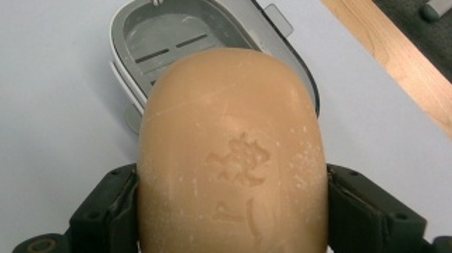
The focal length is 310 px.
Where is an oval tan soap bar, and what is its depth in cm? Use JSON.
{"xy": [233, 190], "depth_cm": 7.1}
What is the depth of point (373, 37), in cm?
26.9
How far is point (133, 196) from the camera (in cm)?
8.2
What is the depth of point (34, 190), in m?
0.192
